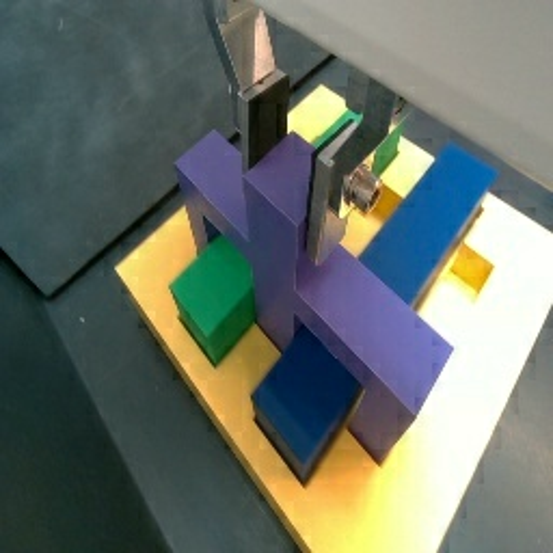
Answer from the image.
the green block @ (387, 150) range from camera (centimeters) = 26.7
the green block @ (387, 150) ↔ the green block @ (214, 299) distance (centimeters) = 16.7
